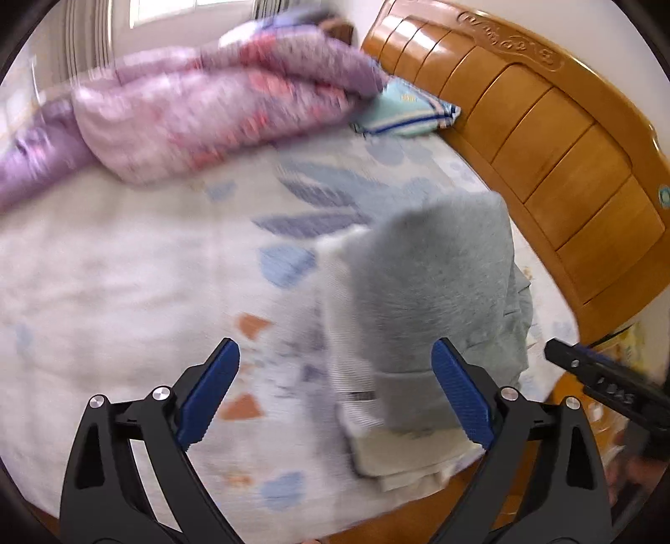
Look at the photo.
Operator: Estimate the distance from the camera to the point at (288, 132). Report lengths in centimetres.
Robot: 61.4
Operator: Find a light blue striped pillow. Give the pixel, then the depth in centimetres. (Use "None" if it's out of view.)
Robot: (411, 112), 74.5 cm
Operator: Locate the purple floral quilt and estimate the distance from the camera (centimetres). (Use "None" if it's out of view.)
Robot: (201, 104), 47.8 cm
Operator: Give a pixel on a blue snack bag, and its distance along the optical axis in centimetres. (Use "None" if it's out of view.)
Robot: None
